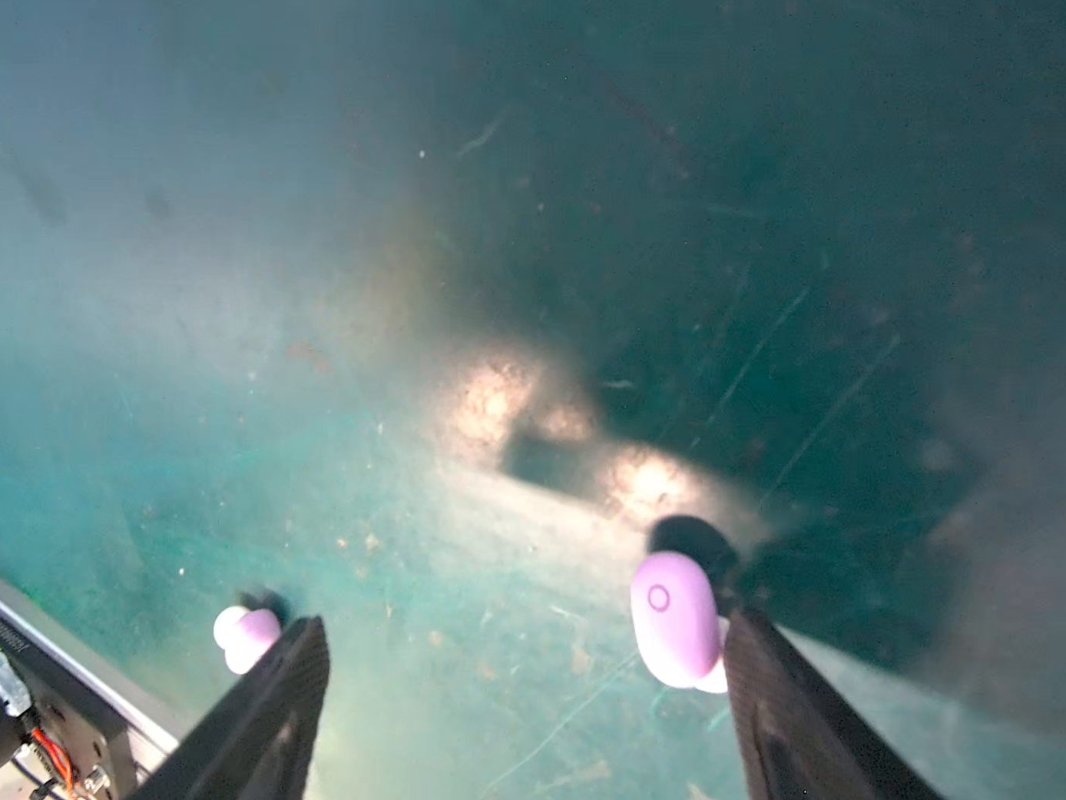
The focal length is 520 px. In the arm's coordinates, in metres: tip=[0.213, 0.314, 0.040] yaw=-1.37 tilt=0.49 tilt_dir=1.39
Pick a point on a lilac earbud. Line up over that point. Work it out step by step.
Lilac earbud: pixel (673, 616)
Where the gripper would land: (560, 543)
Error right in the picture ≈ 0.027 m
Error up in the picture ≈ 0.001 m
Picture right, in the arm's axes = (cos(yaw), sin(yaw)) = (cos(-1.37), sin(-1.37)) = (0.199, -0.980)
Picture up, in the arm's axes = (-sin(yaw), cos(yaw)) = (0.980, 0.199)
Move = error right · picture right + error up · picture up = 0.027 · (0.199, -0.980) + 0.001 · (0.980, 0.199) = (0.006, -0.026) m
Goal = tip + move = (0.213, 0.314) + (0.006, -0.026) = (0.219, 0.288) m
Distance to move = √(0.006² + (-0.026)²) = 0.027 m
Lined up to begin with (within 0.02 m)? 0.027 ≥ 0.02, so no
